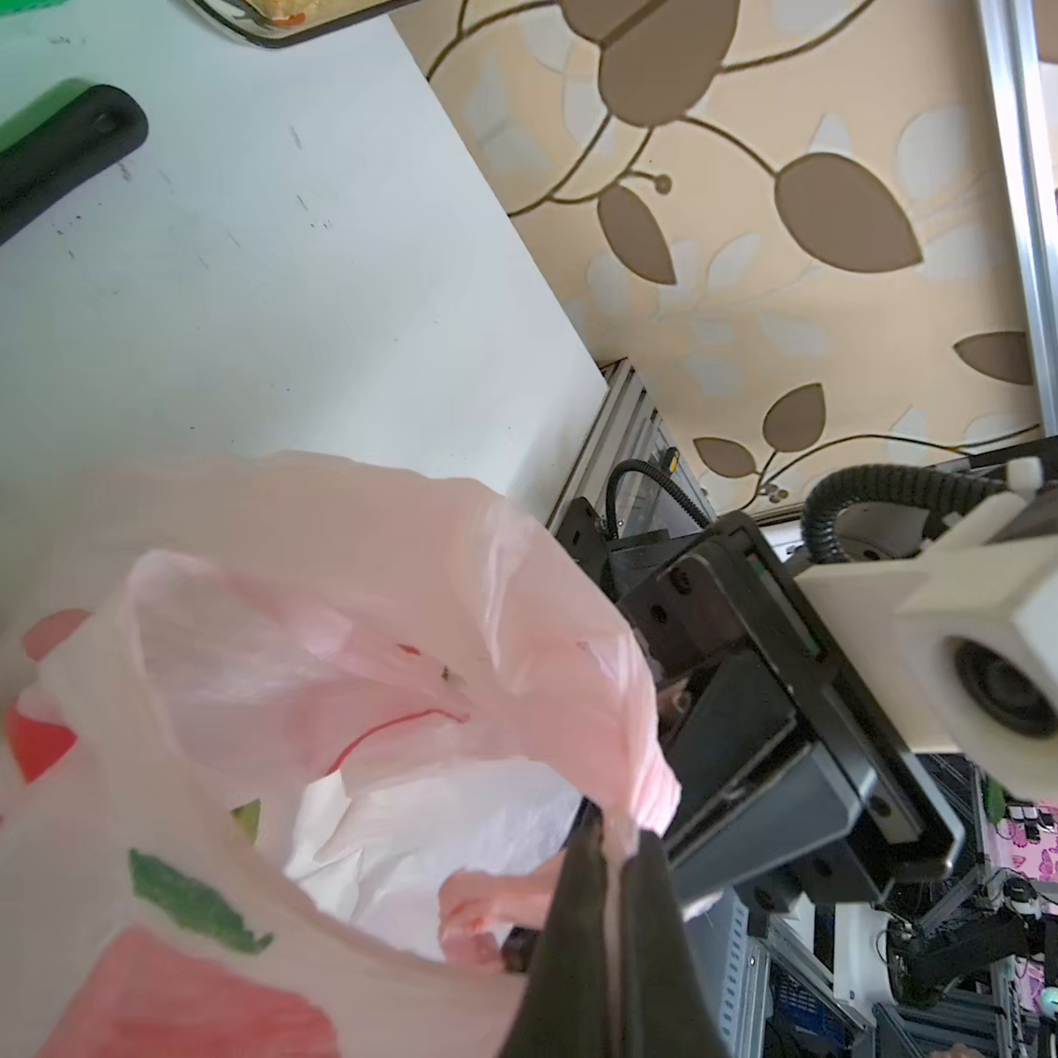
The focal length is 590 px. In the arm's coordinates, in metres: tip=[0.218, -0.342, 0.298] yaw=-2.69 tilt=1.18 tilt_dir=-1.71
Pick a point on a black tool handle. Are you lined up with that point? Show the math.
Black tool handle: pixel (98, 126)
Spot straight below the gripper: (56, 833)
Gap right in the picture ~ -0.077 m (measured parallel to the ground, though from here the point appears right of the landing spot)
Gap up in the picture ~ 0.301 m
Picture right, in the arm's axes = (cos(yaw), sin(yaw)) = (cos(-2.69), sin(-2.69)) = (-0.900, -0.436)
Picture up, in the arm's axes = (-sin(yaw), cos(yaw)) = (0.436, -0.900)
Move = gap right * picture right + gap up * picture up = -0.077 * (-0.900, -0.436) + 0.301 * (0.436, -0.900) = (0.201, -0.237) m
New position = tip + move = (0.218, -0.342) + (0.201, -0.237) = (0.419, -0.579) m
Distance to move = sqrt(0.201**2 + (-0.237)**2) = 0.311 m
Lined up (within 0.02 m)? 0.311 >= 0.02, so no
